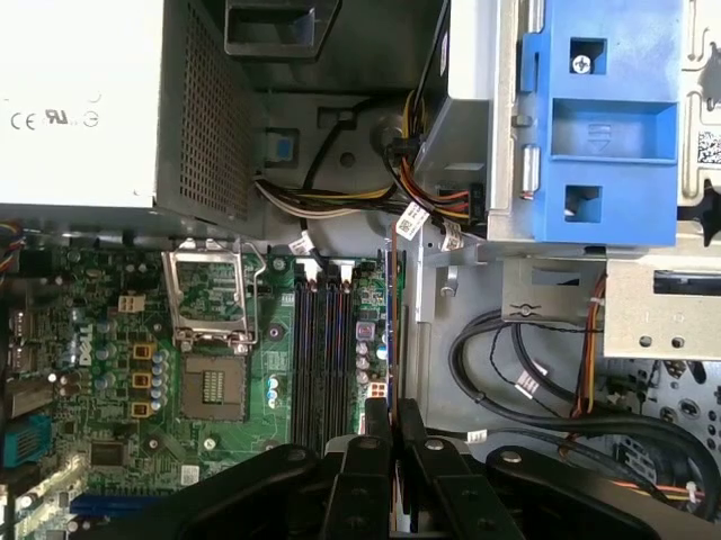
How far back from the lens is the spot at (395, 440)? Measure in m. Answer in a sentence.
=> From the viewpoint of this photo, the spot at (395, 440) is 0.139m away.
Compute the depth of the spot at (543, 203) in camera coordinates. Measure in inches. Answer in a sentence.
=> The camera is separated from the spot at (543, 203) by 5.1in.
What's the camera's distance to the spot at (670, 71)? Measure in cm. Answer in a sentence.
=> Seen from the camera, the spot at (670, 71) lies at a depth of 12.8cm.
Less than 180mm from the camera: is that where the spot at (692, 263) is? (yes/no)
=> Yes
